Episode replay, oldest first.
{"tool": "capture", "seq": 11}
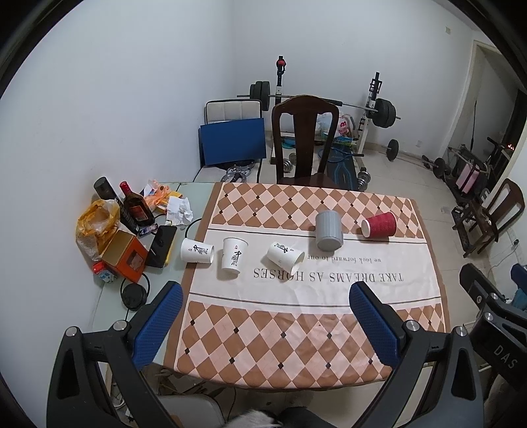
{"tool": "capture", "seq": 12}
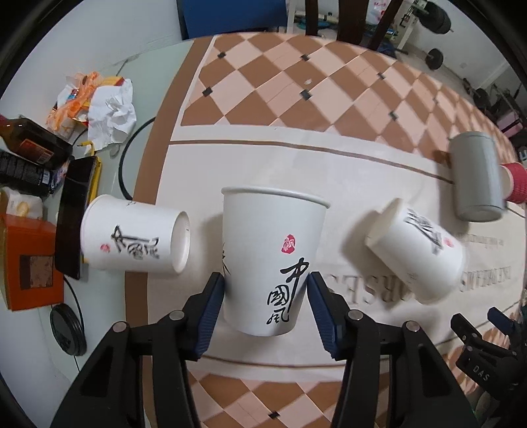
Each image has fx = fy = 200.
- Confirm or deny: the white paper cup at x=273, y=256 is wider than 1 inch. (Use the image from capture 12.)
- Yes
